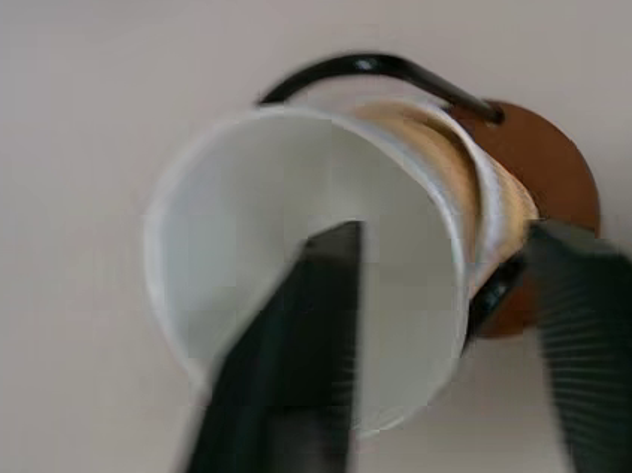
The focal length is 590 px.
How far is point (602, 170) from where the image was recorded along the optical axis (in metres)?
0.208

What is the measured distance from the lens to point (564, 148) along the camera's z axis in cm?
20.6

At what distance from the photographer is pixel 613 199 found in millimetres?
205

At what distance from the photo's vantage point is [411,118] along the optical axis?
6.18 inches

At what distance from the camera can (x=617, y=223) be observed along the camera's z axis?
204 mm

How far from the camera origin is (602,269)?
0.076m
